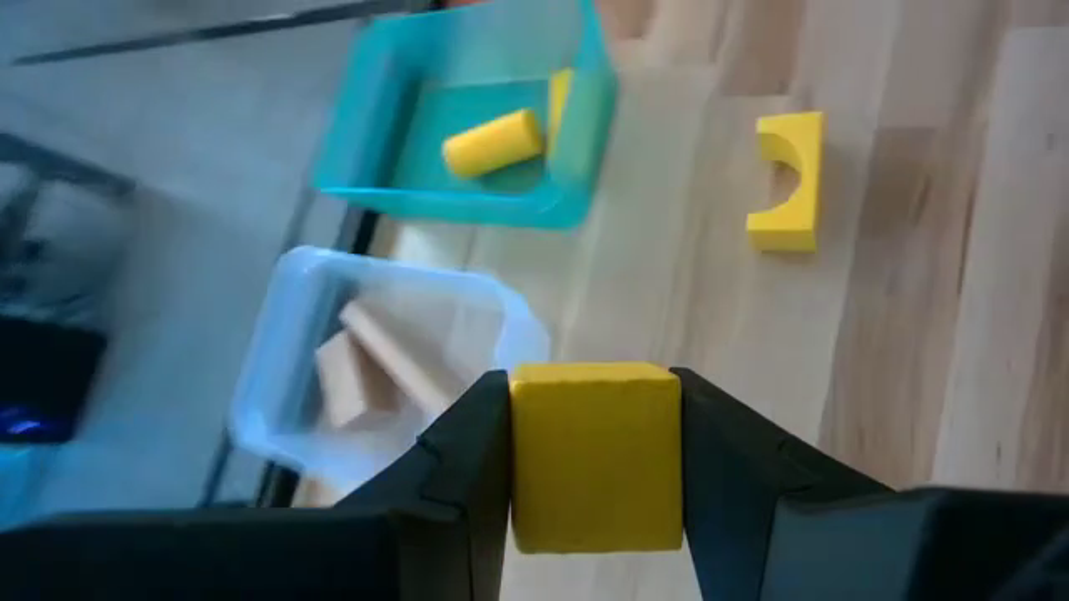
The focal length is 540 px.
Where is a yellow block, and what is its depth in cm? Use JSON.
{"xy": [595, 409], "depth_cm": 9.0}
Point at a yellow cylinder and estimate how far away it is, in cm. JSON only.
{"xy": [495, 144], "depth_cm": 34.7}
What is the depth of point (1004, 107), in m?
0.24
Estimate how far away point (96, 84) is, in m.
2.82
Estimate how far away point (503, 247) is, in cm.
35.5
